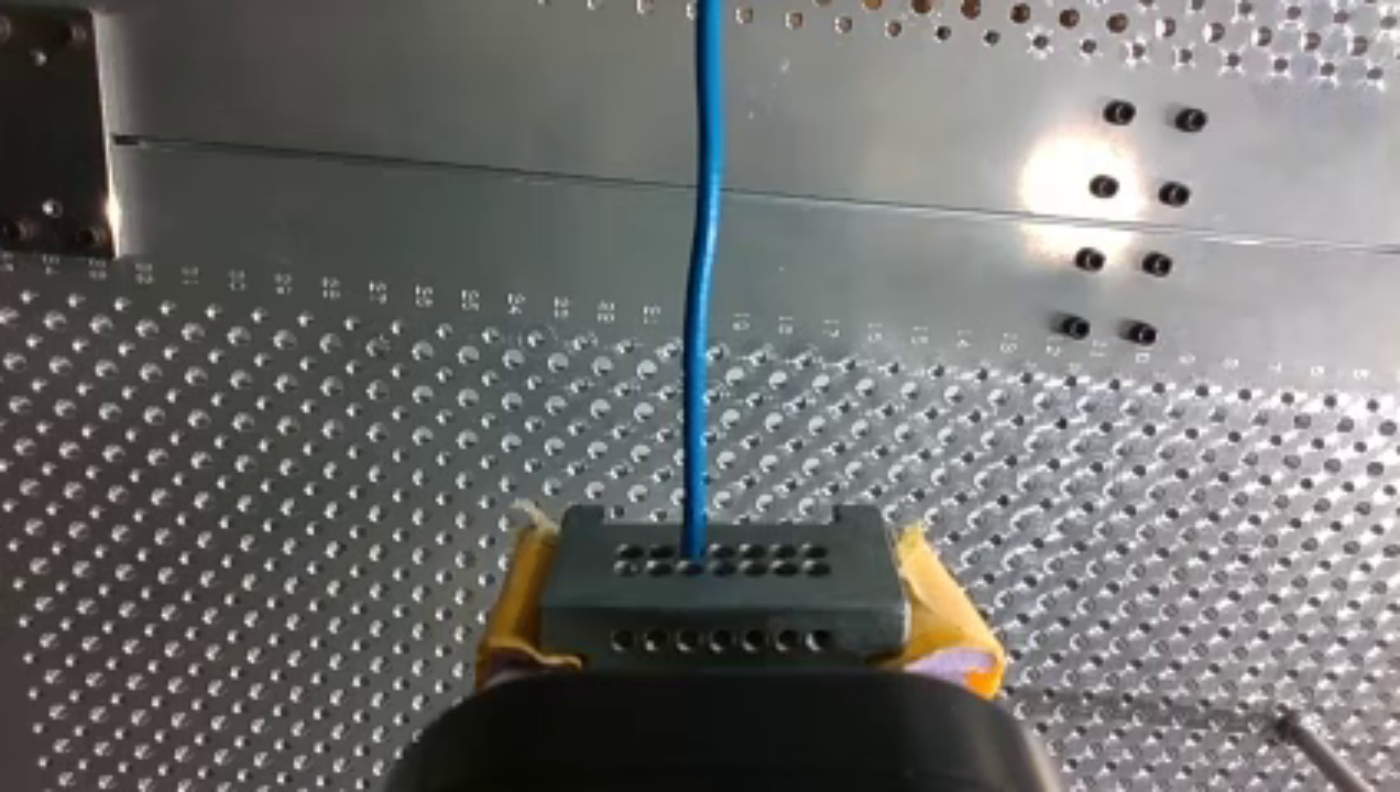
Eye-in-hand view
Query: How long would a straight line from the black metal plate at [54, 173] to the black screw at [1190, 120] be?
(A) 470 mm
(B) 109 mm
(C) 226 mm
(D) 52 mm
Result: A
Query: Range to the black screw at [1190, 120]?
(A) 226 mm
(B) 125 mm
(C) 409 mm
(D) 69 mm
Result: C
